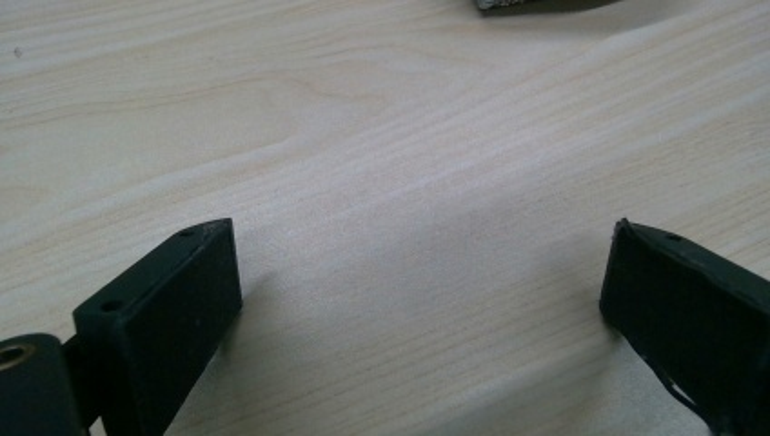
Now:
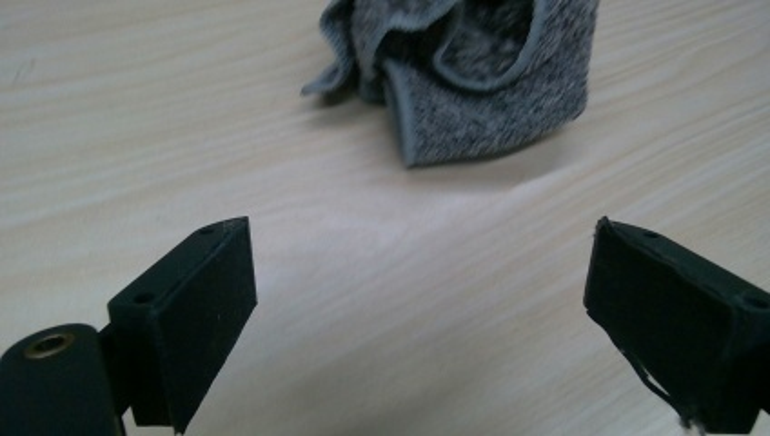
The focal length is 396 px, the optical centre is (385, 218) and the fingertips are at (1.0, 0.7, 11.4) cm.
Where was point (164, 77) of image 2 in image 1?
out of view
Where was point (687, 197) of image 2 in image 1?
out of view
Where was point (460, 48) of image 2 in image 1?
out of view
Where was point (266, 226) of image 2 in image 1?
[326, 66]
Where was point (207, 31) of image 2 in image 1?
out of view
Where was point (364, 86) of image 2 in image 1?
out of view
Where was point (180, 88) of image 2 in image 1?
out of view
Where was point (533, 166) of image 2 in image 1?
[631, 16]
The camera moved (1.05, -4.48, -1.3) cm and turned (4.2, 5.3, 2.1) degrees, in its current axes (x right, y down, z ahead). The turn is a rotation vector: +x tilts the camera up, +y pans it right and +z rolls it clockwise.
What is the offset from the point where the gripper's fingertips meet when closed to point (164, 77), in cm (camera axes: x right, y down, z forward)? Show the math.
Match in image 1: out of view, so can't triangulate
Estimated depth ~ 19.2 cm
Right of the camera = (x - centre x) * depth / focal length = (164 - 385) * 19.2 / 396 = -10.7 cm
Down from the camera = (y - centre y) * depth / focal length = (77 - 218) * 19.2 / 396 = -6.8 cm
From the fingertips = (right, down, depth) - fingertips = (-10.7, -6.8, 19.2) - (1.0, 0.7, 11.4) = (-11.7, -7.5, 7.8) cm
Between the fingers? no
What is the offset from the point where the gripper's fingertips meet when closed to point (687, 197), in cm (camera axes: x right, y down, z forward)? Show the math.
Match in image 1: out of view, so can't triangulate
Estimated depth ~ 16.8 cm
Right of the camera ~ 13.0 cm
Down from the camera ~ -0.9 cm
From the fingertips = (right, down, depth) - fingertips = (13.0, -0.9, 16.8) - (1.0, 0.7, 11.4) = (12.0, -1.6, 5.4) cm
Between the fingers? no
